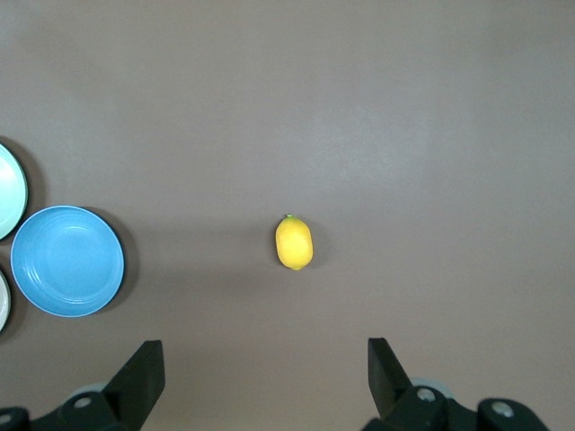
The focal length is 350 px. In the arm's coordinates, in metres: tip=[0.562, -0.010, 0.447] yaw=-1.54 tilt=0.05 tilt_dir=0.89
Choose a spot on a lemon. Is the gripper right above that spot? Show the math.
Lemon: at (294, 244)
Where the gripper would land: (290, 234)
Offset right in the image ≈ 0.006 m
Offset up in the image ≈ -0.016 m
Image right, in the arm's axes = (cos(yaw), sin(yaw)) = (cos(-1.54), sin(-1.54)) = (0.031, -1.000)
Image up, in the arm's axes = (-sin(yaw), cos(yaw)) = (1.000, 0.031)
Move = offset right · image right + offset up · image up = 0.006 · (0.031, -1.000) + (-0.016) · (1.000, 0.031) = (-0.016, -0.006) m
Goal = tip + move = (0.562, -0.010) + (-0.016, -0.006) = (0.546, -0.016) m
Distance to move = √((-0.016)² + (-0.006)²) = 0.017 m
Lined up (within 0.02 m)? 0.017 < 0.02, so yes
